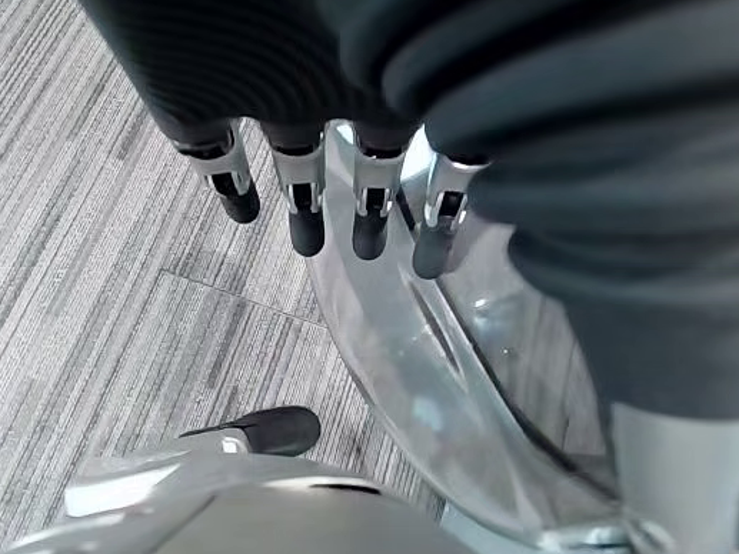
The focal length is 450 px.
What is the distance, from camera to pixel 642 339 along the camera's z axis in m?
0.090

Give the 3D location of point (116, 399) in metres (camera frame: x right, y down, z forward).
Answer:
(-0.308, 0.149, 0.521)

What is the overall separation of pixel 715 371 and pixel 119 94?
2.406 ft

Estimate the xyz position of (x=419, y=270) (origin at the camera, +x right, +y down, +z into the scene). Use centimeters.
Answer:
(2.2, -0.3, 20.2)

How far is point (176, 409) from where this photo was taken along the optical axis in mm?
534

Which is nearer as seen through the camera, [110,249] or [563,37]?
[563,37]

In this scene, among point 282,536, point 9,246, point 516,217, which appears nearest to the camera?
point 516,217

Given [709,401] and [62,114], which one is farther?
[62,114]

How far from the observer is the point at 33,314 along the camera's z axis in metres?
0.527

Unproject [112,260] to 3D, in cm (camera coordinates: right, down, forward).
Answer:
(-33.1, -2.1, 56.7)

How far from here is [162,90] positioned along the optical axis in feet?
0.277

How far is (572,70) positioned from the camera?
67 millimetres

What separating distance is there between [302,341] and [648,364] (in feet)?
1.731

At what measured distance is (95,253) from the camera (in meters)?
0.564

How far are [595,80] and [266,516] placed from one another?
5.89 inches

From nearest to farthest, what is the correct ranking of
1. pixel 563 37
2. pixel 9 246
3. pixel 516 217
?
pixel 563 37, pixel 516 217, pixel 9 246

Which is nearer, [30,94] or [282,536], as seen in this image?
[282,536]

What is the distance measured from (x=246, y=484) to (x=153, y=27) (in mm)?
155

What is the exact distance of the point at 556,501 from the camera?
0.208 metres

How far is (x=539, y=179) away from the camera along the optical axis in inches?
3.18

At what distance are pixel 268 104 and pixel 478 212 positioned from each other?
45 mm

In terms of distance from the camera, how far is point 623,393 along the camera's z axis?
102 mm

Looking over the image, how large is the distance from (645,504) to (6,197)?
0.710 meters
